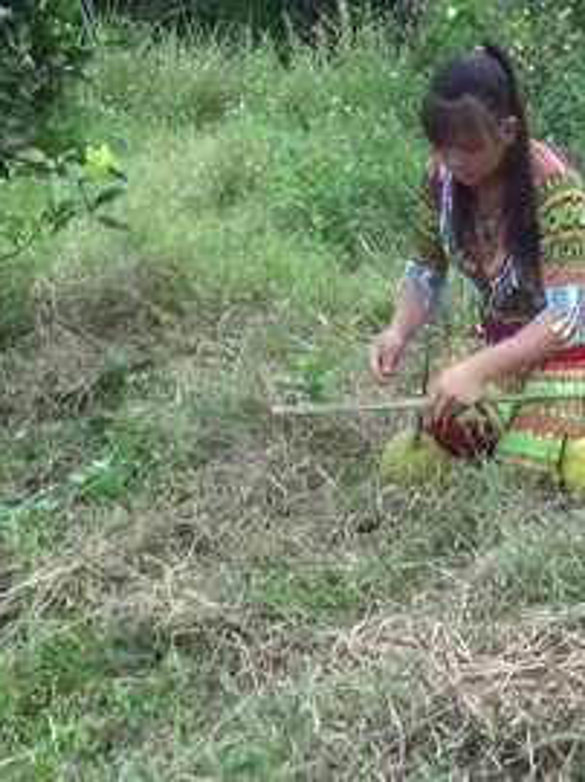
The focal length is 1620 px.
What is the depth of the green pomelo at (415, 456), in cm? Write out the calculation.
Edge pixels: (377, 460), (453, 460)
True span ~ 14.4 cm
Span in pixels = 453 - 377 = 76 px
Distance = focal length * true span / span in pixels = 1620 * 14.4 / 76 = 306.9 cm
